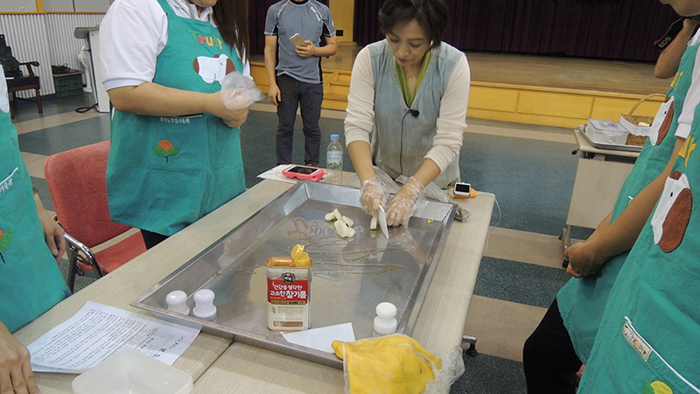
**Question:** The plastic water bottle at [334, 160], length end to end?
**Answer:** 0.24 m

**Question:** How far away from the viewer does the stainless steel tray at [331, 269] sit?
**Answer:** 1.62 m

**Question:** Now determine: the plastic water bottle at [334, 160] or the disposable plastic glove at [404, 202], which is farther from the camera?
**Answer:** the plastic water bottle

